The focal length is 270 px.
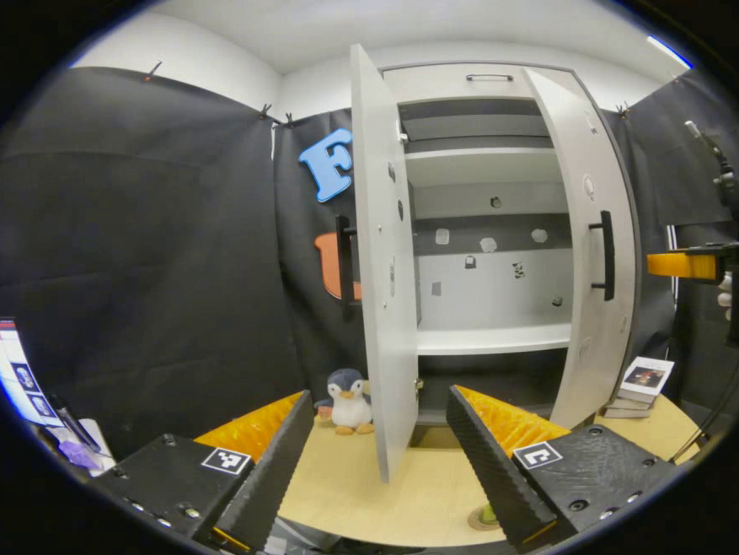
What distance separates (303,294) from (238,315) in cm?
30.9

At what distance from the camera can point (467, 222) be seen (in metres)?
0.696

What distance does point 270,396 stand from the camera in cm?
101.2

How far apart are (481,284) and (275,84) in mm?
1902

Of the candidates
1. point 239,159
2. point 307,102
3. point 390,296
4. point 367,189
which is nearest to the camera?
point 367,189

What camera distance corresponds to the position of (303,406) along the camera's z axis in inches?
5.25

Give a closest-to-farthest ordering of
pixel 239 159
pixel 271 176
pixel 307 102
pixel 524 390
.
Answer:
pixel 524 390 → pixel 239 159 → pixel 271 176 → pixel 307 102

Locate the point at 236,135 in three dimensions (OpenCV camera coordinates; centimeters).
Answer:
(-52.6, -62.0, 81.8)

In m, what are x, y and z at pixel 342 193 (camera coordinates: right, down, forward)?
(-0.114, -0.391, 1.058)

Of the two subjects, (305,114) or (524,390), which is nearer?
(524,390)

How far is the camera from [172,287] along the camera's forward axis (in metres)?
0.680

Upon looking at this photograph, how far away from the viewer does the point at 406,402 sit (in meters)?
0.400

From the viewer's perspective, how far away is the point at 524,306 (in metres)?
0.672

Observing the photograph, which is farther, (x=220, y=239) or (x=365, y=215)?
(x=220, y=239)

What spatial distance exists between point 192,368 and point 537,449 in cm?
98.0

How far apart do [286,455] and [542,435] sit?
0.111 meters

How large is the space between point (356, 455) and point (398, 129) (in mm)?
891

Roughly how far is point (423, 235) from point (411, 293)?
0.329 meters

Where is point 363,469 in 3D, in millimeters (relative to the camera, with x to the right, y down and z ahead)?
(-22, 554, 522)

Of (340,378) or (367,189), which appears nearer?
(367,189)

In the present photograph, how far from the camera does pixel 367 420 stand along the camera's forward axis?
2.353 feet

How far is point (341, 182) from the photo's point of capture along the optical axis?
1.049m

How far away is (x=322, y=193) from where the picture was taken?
107.2cm
